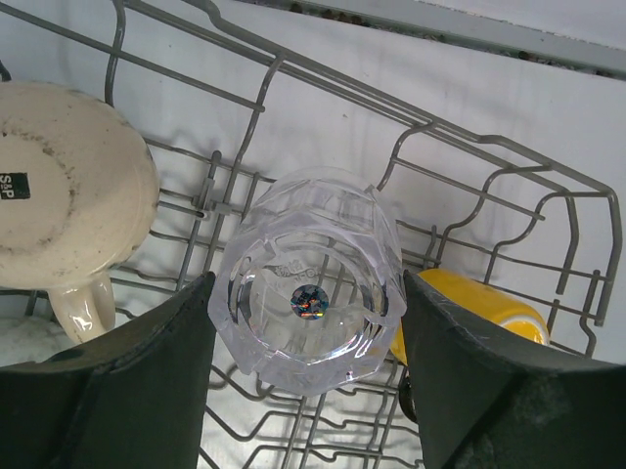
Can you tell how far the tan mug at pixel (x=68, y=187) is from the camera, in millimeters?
157 mm.
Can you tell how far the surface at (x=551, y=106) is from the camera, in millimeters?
357 mm.
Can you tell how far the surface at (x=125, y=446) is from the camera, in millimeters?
74 mm.
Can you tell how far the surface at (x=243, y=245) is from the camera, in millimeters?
129 mm.
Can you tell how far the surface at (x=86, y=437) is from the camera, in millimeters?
63 mm.
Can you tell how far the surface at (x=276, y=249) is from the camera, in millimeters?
130 mm.
